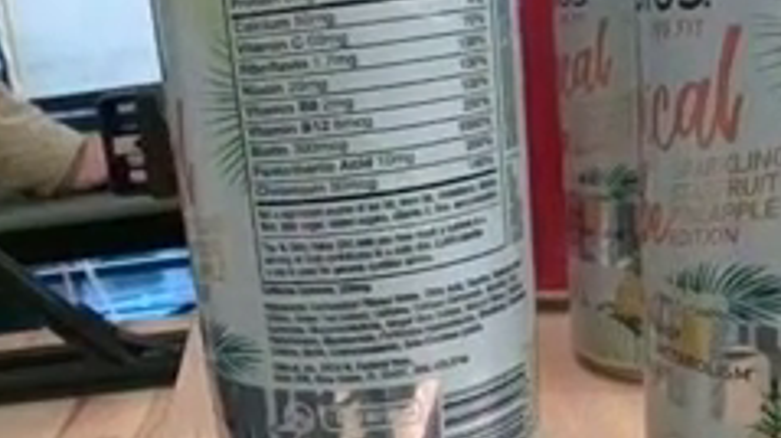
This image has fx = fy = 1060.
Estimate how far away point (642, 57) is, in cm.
16.9
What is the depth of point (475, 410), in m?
0.16
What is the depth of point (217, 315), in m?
0.16
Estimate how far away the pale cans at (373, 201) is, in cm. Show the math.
Actual size ≈ 5.1 cm
Edge pixels: (186, 213), (525, 193)
Size in the image = √((525 − 186)² + (213 − 193)²) = 340 px
Distance = focal length × actual size / size in the image = 1060 × 5.1 / 340 = 15.9 cm
